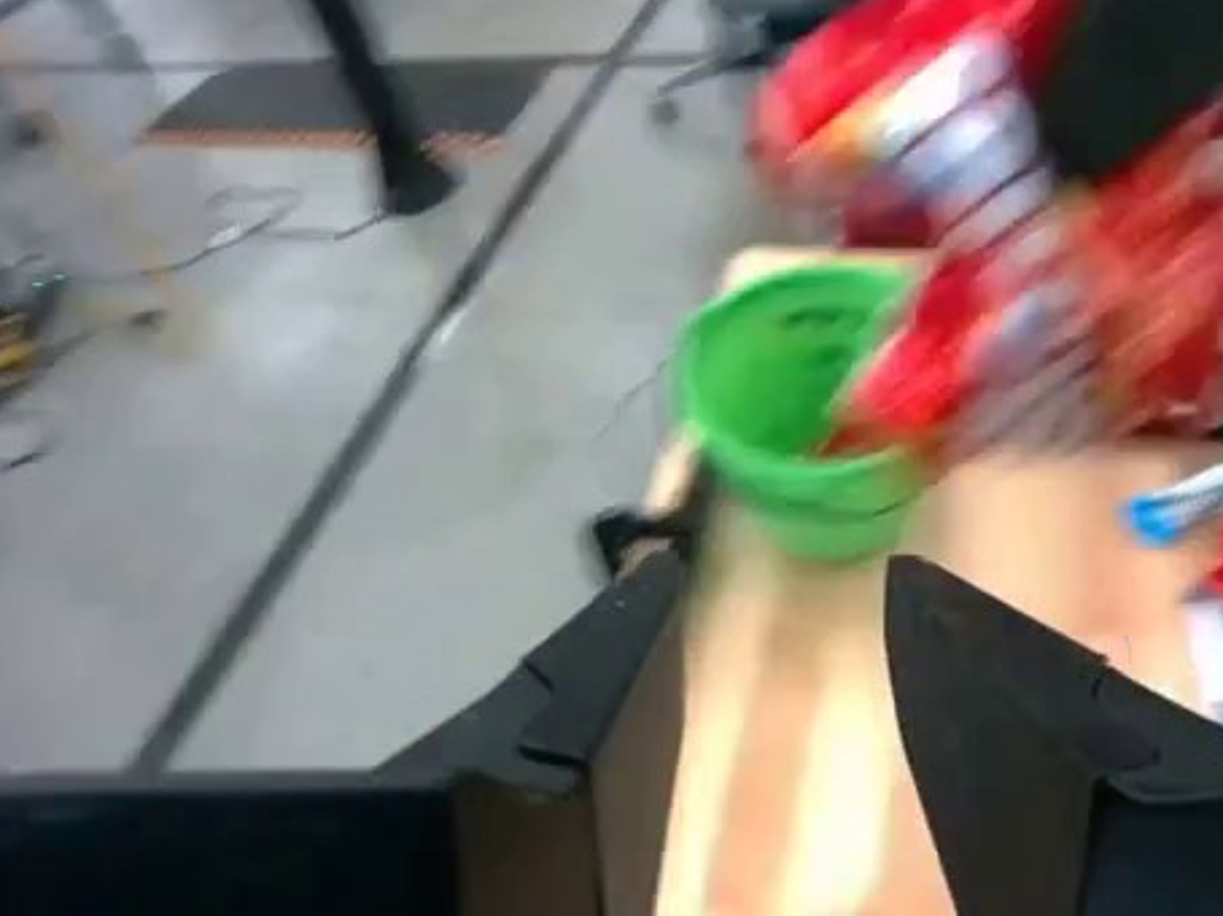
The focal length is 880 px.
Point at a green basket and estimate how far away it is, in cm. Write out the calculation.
Pixel: (782, 338)
Edges: (787, 273), (810, 555)
Apparent size = √((810 − 787)² + (555 − 273)²) = 283 px
Physical size ≈ 17.4 cm
Depth = focal length × physical size ÷ apparent size = 880 × 17.4 ÷ 283 = 54.1 cm
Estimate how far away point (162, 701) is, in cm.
156.0
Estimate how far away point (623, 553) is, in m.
0.575
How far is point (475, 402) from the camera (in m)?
1.939
